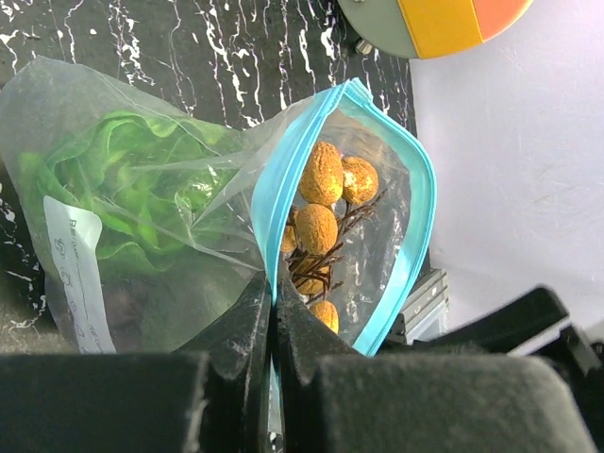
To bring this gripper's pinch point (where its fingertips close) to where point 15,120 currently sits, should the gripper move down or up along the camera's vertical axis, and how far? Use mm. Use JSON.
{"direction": "up", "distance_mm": 90}

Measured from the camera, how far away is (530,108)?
0.67 metres

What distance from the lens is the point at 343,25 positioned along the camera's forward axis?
0.58 m

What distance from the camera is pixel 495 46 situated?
2.225 feet

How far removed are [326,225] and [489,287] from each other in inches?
28.33

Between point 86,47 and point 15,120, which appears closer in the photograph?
point 15,120

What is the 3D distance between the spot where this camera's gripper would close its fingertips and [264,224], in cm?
3.0

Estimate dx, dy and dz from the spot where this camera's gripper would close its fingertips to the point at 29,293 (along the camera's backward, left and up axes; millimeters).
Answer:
(-144, 194, -31)

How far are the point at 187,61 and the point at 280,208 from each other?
324 mm

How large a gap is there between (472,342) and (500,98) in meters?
0.57

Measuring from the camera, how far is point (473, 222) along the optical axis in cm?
78.0

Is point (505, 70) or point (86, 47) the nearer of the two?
point (86, 47)

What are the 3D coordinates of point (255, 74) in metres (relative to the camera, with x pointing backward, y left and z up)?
(-0.459, 0.053, 0.172)

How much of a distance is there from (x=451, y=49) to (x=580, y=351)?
41.1 centimetres

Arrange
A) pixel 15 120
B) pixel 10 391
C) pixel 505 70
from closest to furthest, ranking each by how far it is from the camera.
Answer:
pixel 10 391 < pixel 15 120 < pixel 505 70

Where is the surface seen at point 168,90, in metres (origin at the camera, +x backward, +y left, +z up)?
(-0.376, 0.125, 0.128)

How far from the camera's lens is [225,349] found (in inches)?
3.04

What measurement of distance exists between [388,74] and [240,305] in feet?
2.13

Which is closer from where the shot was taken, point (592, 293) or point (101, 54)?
point (101, 54)

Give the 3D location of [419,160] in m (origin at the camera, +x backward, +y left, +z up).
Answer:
(-0.185, -0.052, 0.029)

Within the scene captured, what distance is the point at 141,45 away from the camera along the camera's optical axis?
13.95 inches

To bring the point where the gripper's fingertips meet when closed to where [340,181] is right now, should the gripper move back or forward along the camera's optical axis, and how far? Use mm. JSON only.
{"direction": "forward", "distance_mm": 34}

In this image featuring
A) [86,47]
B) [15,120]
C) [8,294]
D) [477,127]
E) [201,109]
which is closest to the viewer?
[15,120]

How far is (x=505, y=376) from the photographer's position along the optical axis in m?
0.03

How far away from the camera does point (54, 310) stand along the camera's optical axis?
298mm

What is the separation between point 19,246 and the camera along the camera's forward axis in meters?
0.29

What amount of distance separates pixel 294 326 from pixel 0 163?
0.29 metres
